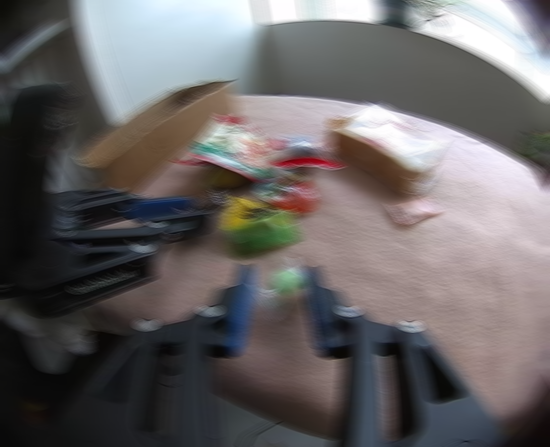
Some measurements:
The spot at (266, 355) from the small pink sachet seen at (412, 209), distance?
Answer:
0.154 m
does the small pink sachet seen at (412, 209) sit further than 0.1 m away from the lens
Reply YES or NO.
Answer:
YES
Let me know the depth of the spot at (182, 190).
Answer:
0.210 m
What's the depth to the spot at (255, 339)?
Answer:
0.109 m
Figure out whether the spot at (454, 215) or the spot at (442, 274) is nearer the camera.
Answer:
The spot at (442, 274)
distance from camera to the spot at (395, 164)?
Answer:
0.162 m
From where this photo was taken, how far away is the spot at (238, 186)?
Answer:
0.199 m
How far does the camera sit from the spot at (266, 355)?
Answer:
0.102 m
